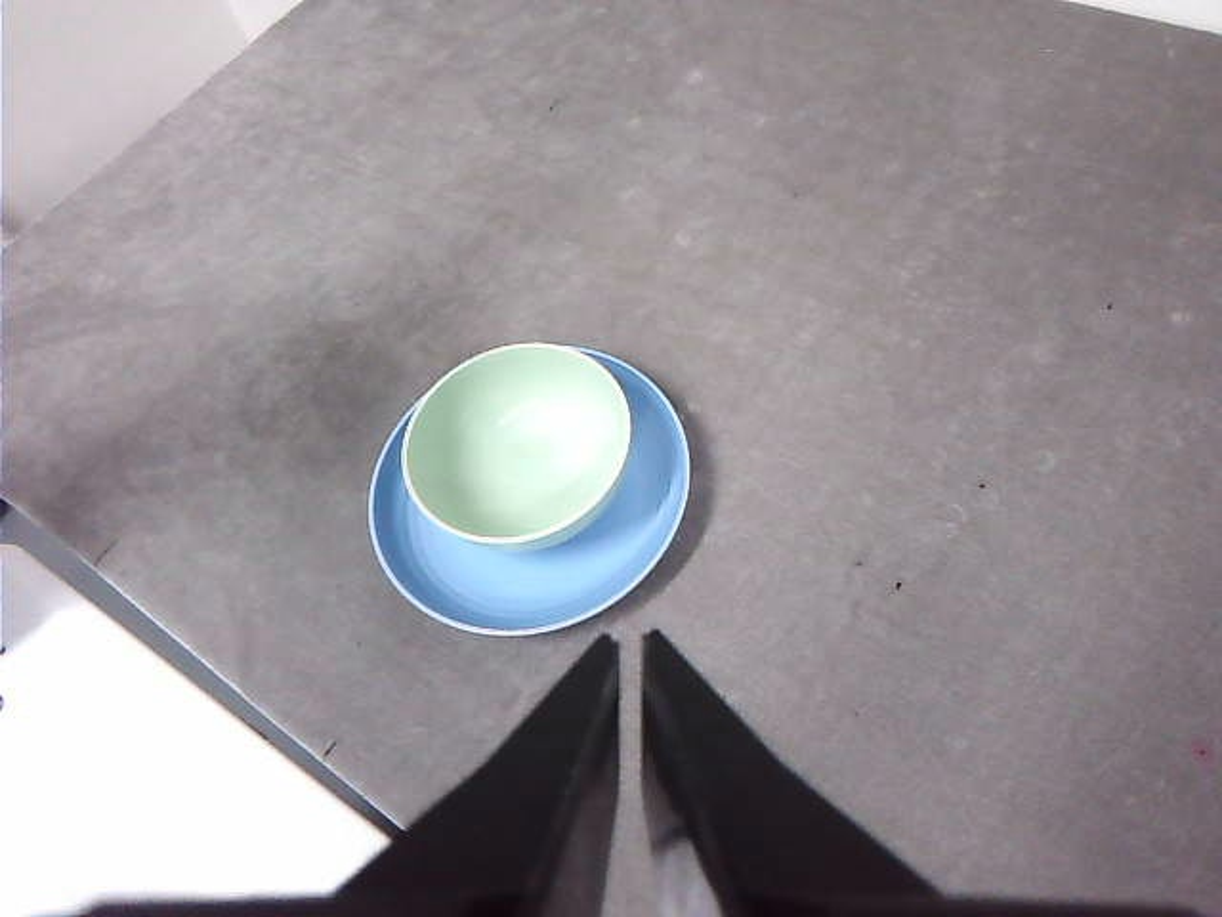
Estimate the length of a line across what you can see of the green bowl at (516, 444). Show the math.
Physical span ≈ 13.3 cm
Edge pixels: (403, 445), (629, 445)
Apparent span = 629 - 403 = 226 px
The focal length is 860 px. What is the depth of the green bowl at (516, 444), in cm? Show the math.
Distance from the camera = focal length · physical span / apparent span = 860 · 13.3 / 226 = 50.6 cm
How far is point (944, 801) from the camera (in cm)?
42.4
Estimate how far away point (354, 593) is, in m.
0.527
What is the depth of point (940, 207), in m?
0.604
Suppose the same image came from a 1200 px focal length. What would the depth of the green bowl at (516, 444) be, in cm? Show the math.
Distance from the camera = focal length · physical span / apparent span = 1200 · 13.3 / 226 = 70.6 cm
